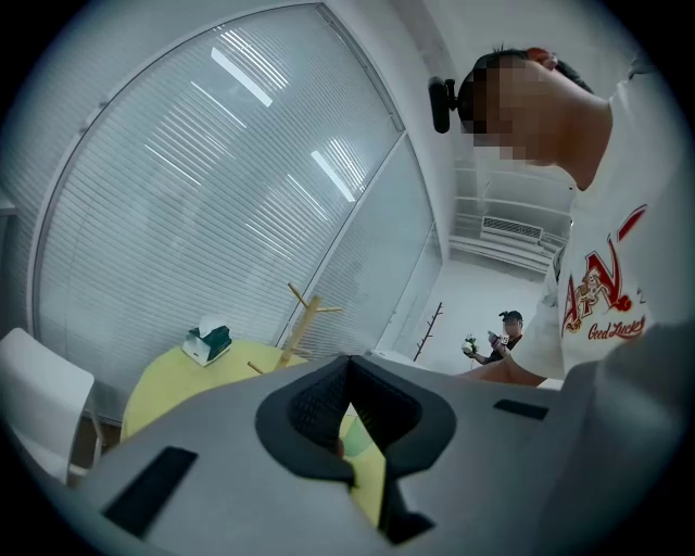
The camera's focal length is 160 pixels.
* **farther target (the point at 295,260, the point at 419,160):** The point at 419,160.
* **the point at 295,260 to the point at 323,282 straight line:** 20.4 centimeters.
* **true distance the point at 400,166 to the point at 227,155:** 110.1 centimeters.
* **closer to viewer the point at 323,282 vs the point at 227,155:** The point at 227,155.
